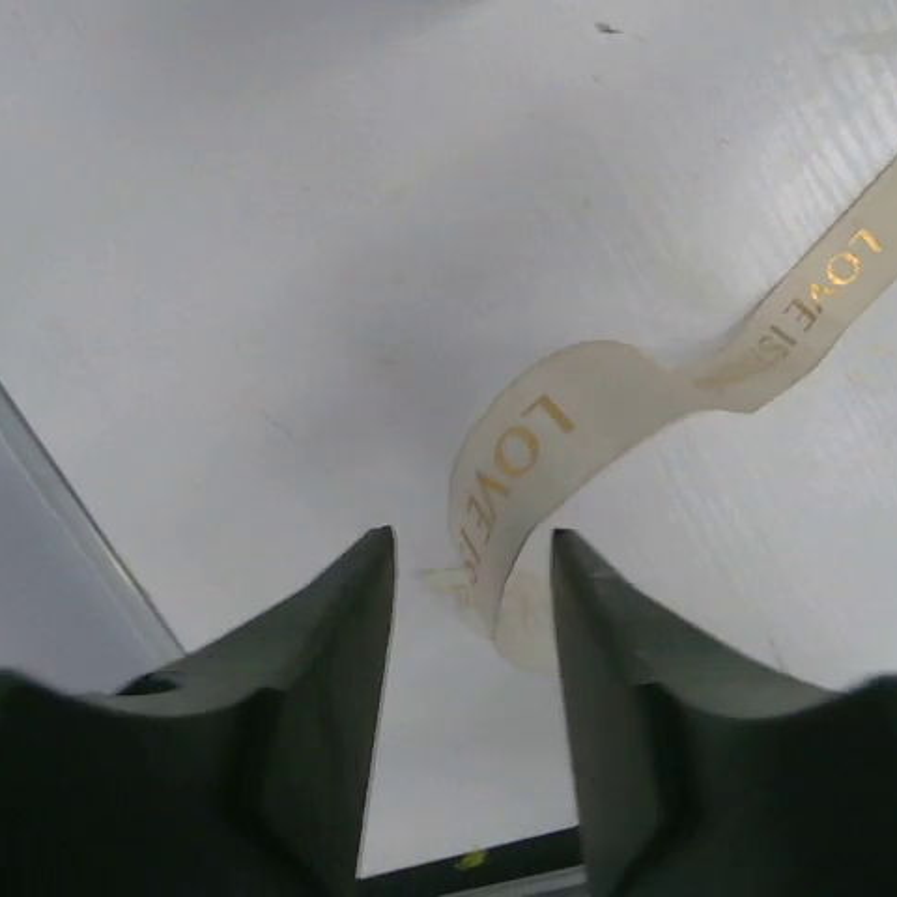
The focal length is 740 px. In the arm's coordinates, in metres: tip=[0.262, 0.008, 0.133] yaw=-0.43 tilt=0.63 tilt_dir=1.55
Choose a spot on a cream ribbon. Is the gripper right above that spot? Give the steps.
Cream ribbon: at (593, 400)
Where the gripper would land: (566, 410)
Error right in the image: about 0.010 m
Error up in the image: about 0.003 m
Image right, in the arm's axes = (cos(yaw), sin(yaw)) = (cos(-0.43), sin(-0.43)) = (0.909, -0.417)
Image up, in the arm's axes = (-sin(yaw), cos(yaw)) = (0.417, 0.909)
Move = error right * image right + error up * image up = 0.010 * (0.909, -0.417) + 0.003 * (0.417, 0.909) = (0.010, -0.001) m
Target = tip + move = (0.262, 0.008) + (0.010, -0.001) = (0.272, 0.007) m
Distance to move = sqrt(0.010^2 + (-0.001)^2) = 0.010 m
Lined up (within 0.02 m)? 0.010 < 0.02, so yes
